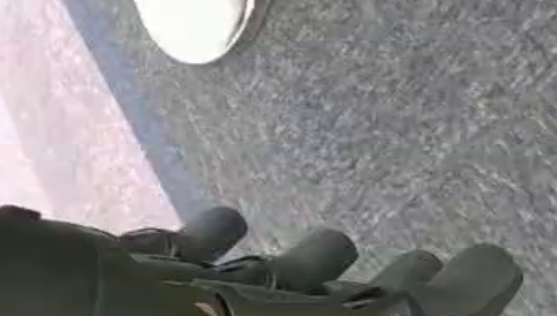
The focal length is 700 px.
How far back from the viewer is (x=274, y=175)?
1.028 m

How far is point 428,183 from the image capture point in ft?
2.672

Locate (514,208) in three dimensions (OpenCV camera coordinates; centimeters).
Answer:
(24.9, 5.2, 73.7)

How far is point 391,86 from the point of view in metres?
0.819

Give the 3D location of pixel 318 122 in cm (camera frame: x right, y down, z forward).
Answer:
(5.4, -4.9, 93.2)

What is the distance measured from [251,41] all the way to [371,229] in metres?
0.314

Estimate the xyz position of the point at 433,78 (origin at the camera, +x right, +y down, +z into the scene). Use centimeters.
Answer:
(17.2, -8.9, 77.0)

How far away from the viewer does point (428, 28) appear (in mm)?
757

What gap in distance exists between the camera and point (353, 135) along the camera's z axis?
0.886 meters

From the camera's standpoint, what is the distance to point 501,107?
71.6 cm

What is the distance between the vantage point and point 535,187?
711mm

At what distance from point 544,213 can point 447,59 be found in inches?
7.46

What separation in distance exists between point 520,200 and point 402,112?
0.170 m

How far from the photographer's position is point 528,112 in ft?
2.277

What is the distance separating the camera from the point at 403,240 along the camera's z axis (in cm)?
86.7
